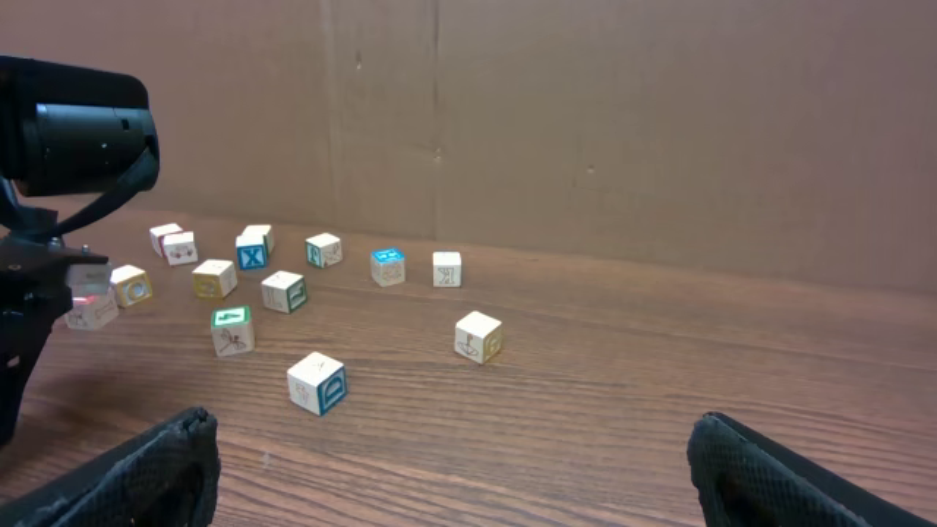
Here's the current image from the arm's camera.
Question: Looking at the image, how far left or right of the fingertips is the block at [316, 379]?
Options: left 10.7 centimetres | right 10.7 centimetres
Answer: left 10.7 centimetres

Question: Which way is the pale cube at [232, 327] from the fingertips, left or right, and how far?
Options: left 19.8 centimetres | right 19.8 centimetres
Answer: left 19.8 centimetres

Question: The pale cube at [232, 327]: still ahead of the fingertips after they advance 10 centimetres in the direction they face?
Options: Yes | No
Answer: Yes

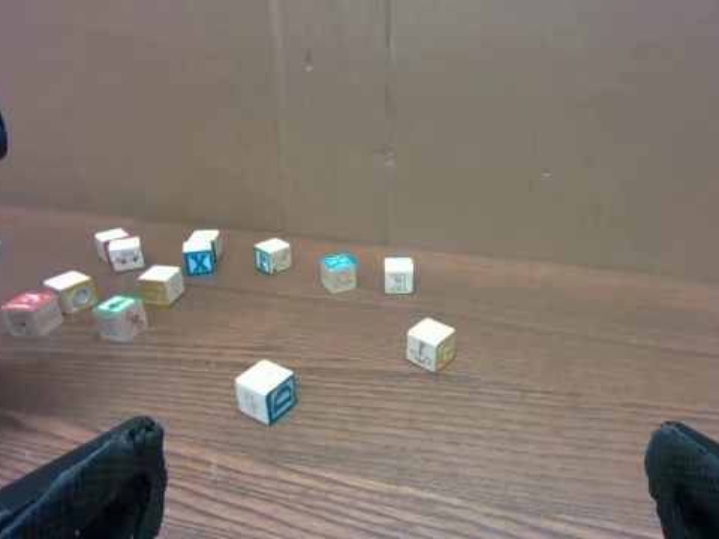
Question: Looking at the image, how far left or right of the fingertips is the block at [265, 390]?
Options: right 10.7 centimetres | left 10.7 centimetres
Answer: left 10.7 centimetres

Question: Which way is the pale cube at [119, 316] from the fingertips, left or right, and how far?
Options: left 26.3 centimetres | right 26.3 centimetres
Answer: left 26.3 centimetres

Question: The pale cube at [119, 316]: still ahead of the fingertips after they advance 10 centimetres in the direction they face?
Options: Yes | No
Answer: Yes

